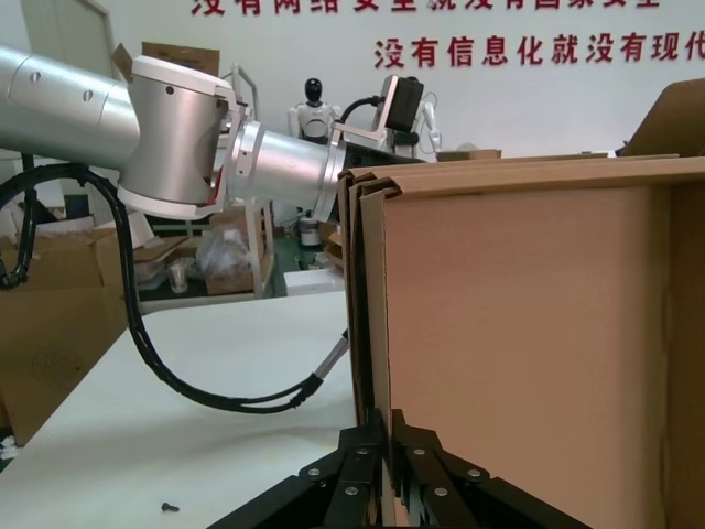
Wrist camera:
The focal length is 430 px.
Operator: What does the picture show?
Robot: It shows a cluttered workshop where a black gripper is at the edge of a cardboard box, with a silver and white robot arm, a white table and a humanoid robot in the background.
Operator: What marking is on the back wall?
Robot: Red Chinese characters
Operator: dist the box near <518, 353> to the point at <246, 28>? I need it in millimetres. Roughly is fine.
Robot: 3944
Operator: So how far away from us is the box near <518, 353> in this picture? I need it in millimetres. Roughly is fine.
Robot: 229
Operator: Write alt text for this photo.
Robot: A black gripper holds the edge of an open cardboard box beside a white table, with a silver robot arm nearby.
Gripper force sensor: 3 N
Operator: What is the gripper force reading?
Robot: The gripper force sensor reads 3 N.
